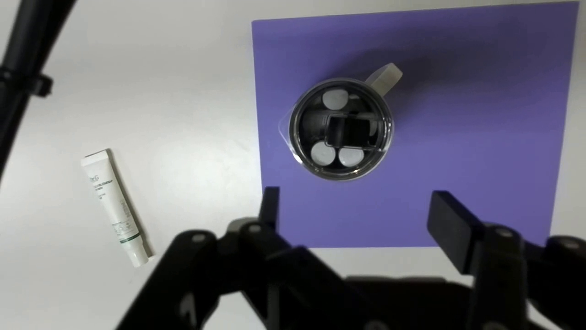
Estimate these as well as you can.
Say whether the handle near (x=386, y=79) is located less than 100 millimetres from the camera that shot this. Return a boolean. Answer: false
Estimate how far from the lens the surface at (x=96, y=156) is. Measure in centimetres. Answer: I'd say 38.9 centimetres.
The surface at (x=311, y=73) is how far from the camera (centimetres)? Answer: It's roughly 35.8 centimetres from the lens.
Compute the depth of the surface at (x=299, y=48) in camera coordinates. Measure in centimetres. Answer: About 35.3 centimetres from the camera.
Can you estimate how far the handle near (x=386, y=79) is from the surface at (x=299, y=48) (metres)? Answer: It's about 0.115 metres.
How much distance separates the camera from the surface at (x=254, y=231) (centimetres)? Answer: That's 11.7 centimetres.
